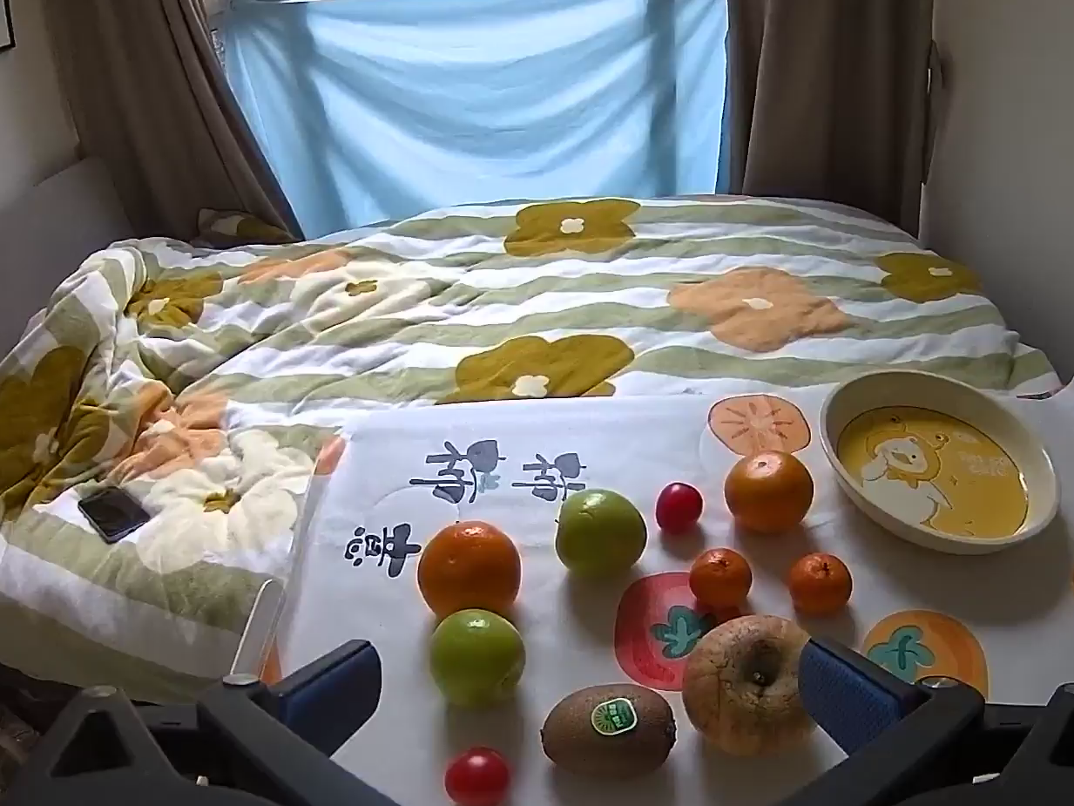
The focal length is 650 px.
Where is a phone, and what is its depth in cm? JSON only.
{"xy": [112, 509], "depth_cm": 74.7}
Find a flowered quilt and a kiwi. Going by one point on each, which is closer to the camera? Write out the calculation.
Flowered quilt: pixel (199, 379), depth ≈ 97.6 cm
Kiwi: pixel (606, 729), depth ≈ 29.3 cm
Comparison: 29.3 < 97.6
Answer: kiwi
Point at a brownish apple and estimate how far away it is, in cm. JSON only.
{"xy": [741, 701], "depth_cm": 28.0}
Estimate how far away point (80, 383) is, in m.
0.812
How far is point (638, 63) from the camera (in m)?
1.390
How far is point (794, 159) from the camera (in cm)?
141.8
